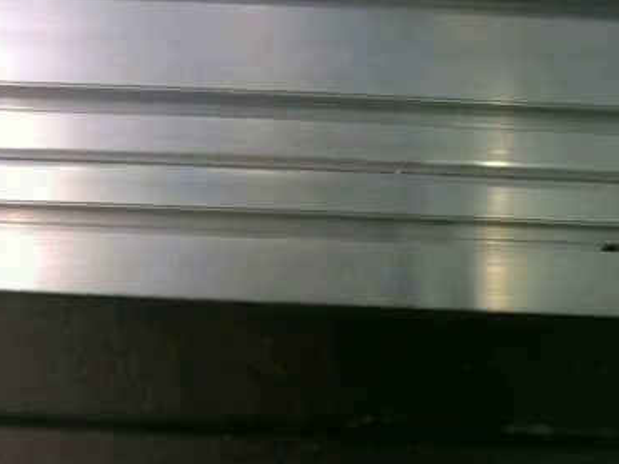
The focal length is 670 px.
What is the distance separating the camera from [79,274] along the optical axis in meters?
0.220

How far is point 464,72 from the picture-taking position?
0.767ft

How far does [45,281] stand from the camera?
0.719 ft

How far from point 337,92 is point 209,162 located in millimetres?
50

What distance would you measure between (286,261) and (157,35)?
0.088 meters

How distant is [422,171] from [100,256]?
4.49 inches

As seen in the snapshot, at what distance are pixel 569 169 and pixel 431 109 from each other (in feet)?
0.172

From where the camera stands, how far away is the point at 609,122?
23.9 centimetres

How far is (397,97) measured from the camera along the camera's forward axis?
230 mm

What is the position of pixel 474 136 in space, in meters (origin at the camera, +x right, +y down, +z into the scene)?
(0.056, -0.033, 0.234)

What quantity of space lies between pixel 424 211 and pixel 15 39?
15.1cm

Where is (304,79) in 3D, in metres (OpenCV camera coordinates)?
(-0.002, -0.051, 0.229)

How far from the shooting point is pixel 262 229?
227 millimetres

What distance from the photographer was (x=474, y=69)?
23.4 cm

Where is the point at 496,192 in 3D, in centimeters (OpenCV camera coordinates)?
(6.4, -1.3, 23.4)

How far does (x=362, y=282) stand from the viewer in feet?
0.746

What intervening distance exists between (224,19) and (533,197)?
0.400ft

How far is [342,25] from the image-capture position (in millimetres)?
232
